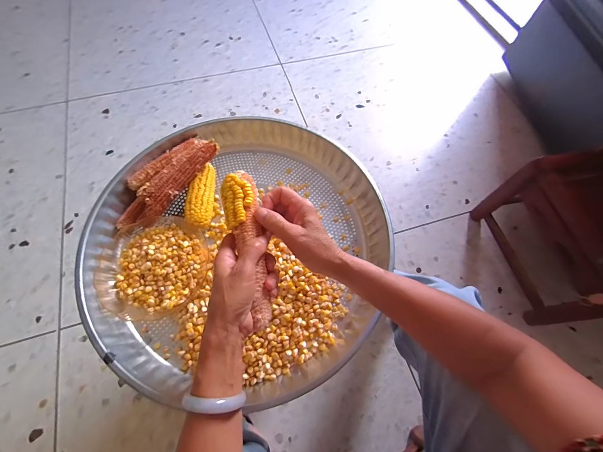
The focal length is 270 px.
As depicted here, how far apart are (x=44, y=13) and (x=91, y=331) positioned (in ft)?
5.960

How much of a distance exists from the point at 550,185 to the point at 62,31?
201.7 centimetres

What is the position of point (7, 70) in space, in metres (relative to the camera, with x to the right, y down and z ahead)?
(-1.263, -0.667, 1.172)

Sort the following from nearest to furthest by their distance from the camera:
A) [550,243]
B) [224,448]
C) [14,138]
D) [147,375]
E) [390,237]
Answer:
[224,448] → [147,375] → [390,237] → [550,243] → [14,138]

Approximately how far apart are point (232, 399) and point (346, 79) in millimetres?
1295

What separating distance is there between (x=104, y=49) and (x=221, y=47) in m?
0.524

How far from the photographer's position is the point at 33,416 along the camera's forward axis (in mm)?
676

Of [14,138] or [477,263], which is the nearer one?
[477,263]

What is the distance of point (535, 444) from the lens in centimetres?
25.4

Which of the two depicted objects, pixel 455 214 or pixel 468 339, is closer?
pixel 468 339

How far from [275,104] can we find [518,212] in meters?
0.964

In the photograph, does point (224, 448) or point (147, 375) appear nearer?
point (224, 448)

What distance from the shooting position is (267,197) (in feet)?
1.179

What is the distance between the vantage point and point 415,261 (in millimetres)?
871

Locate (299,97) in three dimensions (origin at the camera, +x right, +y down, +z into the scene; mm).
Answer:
(-11, -544, 1155)

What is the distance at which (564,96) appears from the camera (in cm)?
109.0

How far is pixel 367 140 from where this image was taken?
3.469ft

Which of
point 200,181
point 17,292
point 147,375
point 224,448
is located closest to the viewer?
point 224,448

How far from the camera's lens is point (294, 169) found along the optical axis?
0.574 m

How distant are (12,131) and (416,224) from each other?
4.982 ft

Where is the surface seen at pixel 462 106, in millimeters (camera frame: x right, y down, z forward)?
(785, -584, 1332)

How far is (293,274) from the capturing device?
45.7cm

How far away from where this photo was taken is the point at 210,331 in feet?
0.905
